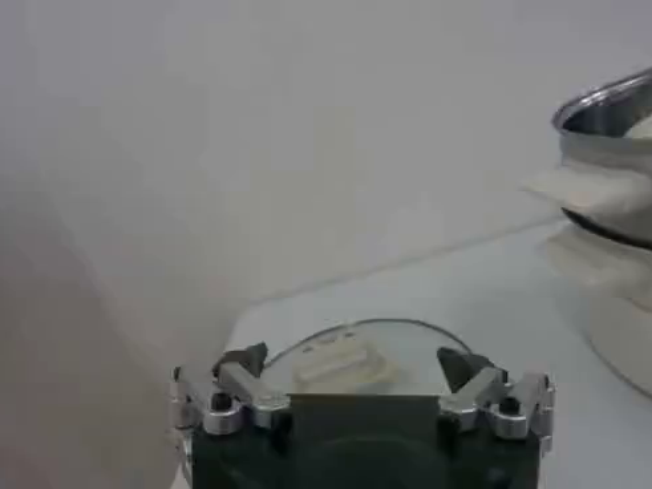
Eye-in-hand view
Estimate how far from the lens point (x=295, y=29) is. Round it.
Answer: 59 centimetres
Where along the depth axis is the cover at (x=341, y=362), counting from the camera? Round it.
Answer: 47 centimetres
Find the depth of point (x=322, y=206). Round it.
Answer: 69 centimetres
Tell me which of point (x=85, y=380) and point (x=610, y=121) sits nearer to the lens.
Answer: point (x=610, y=121)
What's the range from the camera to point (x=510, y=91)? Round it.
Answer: 61 centimetres
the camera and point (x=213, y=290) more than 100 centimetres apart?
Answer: no
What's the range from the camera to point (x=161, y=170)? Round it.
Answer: 67 centimetres
